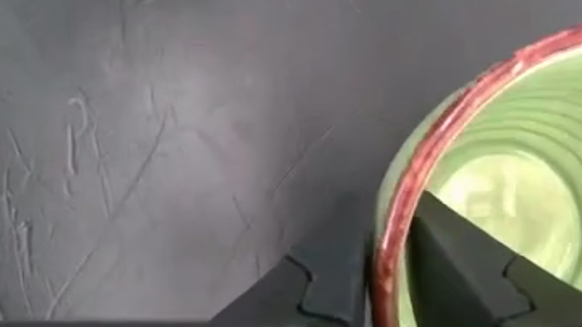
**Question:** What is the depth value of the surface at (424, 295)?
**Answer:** 0.088 m

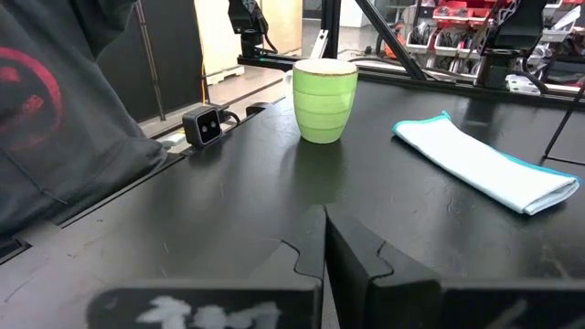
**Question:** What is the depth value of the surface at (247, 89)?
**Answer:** 3.278 m

